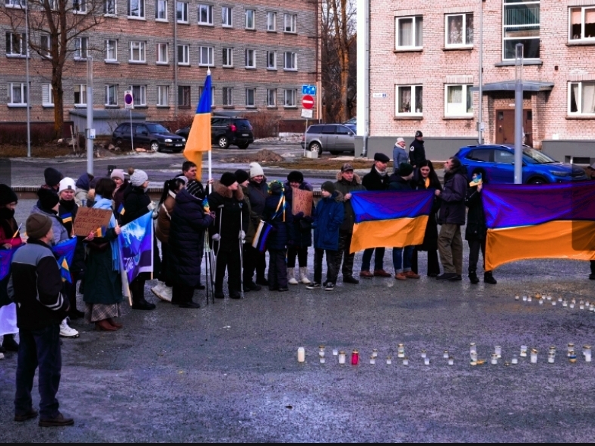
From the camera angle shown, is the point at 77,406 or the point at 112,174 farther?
the point at 112,174

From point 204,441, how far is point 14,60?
60.6 meters

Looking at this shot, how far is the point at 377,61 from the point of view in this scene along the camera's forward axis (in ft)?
163

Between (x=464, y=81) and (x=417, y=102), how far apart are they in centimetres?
265

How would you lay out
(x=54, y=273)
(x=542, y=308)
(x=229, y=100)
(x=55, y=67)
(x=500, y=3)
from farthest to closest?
(x=229, y=100), (x=55, y=67), (x=500, y=3), (x=542, y=308), (x=54, y=273)

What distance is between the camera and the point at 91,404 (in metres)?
8.63

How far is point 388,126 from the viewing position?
163 feet

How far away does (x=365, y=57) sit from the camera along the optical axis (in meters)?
50.2

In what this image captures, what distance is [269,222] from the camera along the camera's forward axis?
14581mm

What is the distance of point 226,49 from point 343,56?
12.2 meters

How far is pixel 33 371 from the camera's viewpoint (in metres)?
8.16

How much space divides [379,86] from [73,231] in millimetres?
39054

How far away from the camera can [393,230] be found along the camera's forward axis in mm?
15962

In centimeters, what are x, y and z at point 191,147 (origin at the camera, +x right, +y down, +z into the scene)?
(-159, -113, 1525)

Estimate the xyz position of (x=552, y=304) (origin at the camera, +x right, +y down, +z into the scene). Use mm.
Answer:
(3425, 1091, 13679)

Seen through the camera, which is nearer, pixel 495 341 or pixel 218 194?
pixel 495 341

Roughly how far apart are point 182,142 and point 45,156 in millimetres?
7365

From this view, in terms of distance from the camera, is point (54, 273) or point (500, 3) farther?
point (500, 3)

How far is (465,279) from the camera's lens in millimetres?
15886

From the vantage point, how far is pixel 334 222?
15.0 meters

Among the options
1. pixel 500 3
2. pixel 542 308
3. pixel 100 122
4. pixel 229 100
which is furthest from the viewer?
pixel 229 100

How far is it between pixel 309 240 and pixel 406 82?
34.9 metres

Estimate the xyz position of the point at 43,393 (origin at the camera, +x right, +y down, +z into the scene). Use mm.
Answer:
(-1999, 1347, 7970)
